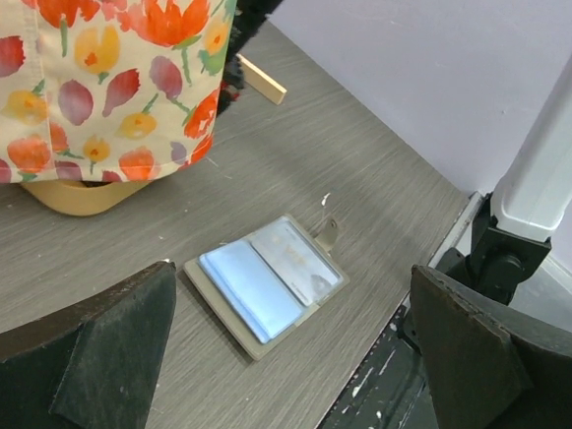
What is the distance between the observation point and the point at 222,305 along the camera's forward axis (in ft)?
1.191

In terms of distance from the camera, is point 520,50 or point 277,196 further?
point 520,50

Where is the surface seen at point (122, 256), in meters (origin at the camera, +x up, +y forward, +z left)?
(-0.036, 0.366, 0.139)

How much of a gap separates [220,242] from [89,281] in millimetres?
126

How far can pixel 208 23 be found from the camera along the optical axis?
0.258m

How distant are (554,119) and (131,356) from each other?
0.365 meters

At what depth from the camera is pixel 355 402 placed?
37.4 centimetres

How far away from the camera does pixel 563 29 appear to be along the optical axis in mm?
579

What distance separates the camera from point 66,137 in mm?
285

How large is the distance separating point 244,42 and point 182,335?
26.0cm

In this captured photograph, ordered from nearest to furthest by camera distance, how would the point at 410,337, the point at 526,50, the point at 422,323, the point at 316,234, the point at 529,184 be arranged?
the point at 422,323
the point at 529,184
the point at 410,337
the point at 316,234
the point at 526,50

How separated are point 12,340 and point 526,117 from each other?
73.6 cm

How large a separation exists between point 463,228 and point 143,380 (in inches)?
24.22

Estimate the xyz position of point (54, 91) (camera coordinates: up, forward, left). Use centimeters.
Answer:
(7.4, 26.2, 14.0)

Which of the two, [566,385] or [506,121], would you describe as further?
[506,121]

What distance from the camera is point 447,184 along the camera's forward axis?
71.5 centimetres

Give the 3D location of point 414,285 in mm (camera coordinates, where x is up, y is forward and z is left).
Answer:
(-24, 142, -44)

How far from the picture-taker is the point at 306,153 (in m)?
0.585

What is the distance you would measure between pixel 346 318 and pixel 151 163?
241 mm

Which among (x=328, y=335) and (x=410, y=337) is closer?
(x=328, y=335)

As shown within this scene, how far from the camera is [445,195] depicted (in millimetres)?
690

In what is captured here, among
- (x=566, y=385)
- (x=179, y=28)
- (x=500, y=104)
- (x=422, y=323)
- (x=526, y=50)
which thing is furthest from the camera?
(x=500, y=104)

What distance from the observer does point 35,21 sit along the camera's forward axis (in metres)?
0.229
